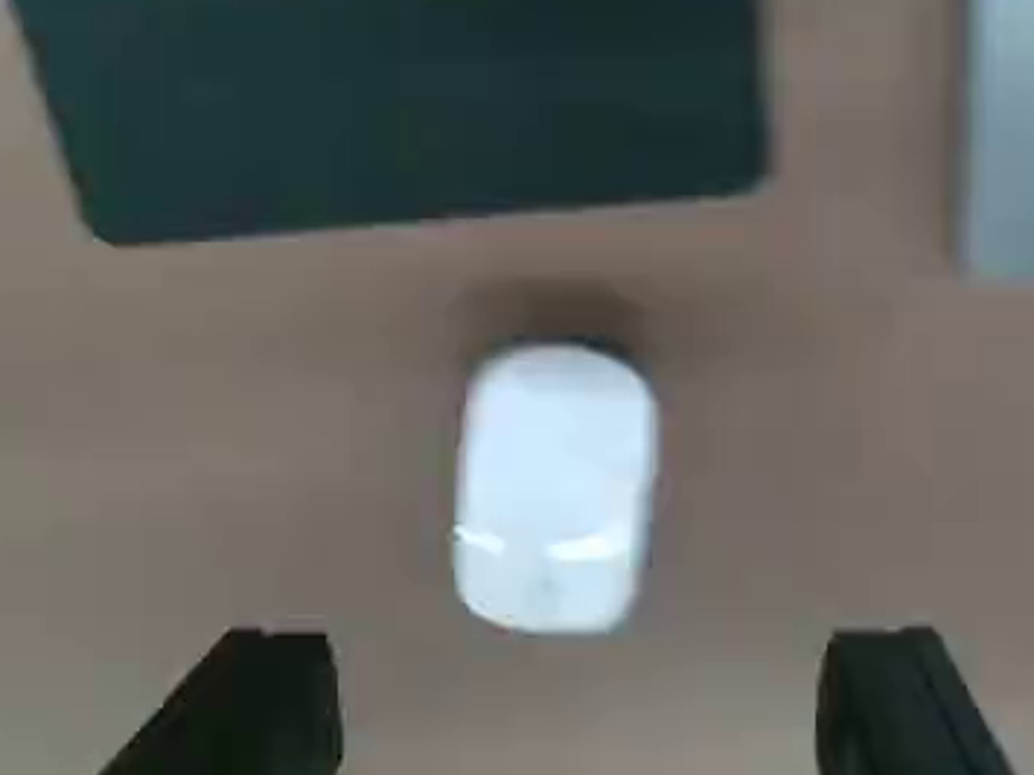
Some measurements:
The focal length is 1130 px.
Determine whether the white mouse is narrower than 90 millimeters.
yes
